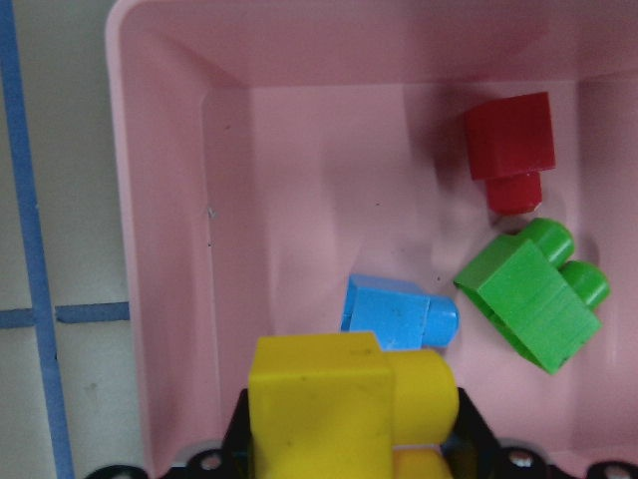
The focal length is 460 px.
Distance from the end of the fingers to the blue block near <409, 318>, please.
8.3 cm
How deep is the red block near <508, 130> relative to the fingertips, in the gripper's pointing direction?
8.6 cm
Is the red block near <508, 130> left or right of the gripper, and by how much?
right 8.1 cm
Gripper-frame vertical error to the red block near <508, 130>?
up 10.5 cm
